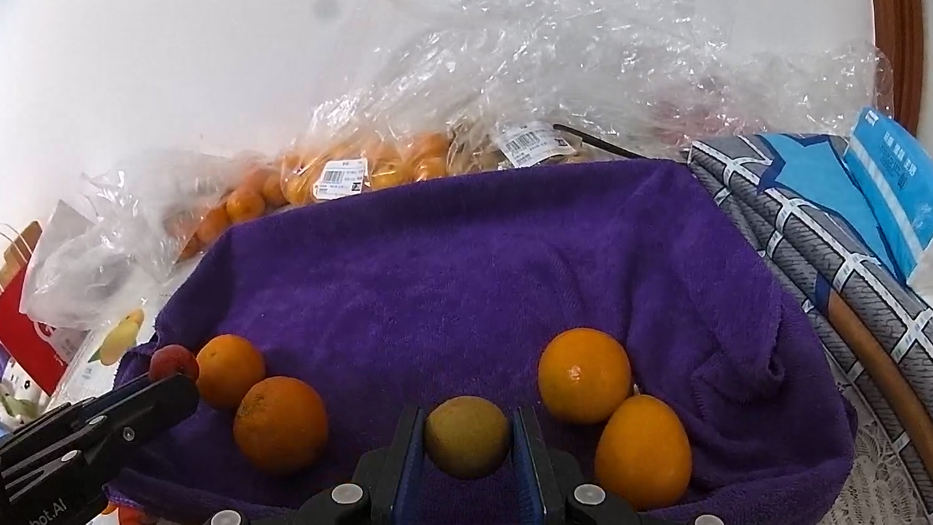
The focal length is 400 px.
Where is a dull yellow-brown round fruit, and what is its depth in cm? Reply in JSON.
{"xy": [467, 437], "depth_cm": 10.5}
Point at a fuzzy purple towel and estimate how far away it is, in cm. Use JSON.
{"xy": [461, 276], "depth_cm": 22.1}
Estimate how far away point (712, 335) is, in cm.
14.9
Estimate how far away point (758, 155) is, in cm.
18.0
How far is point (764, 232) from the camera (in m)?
0.163
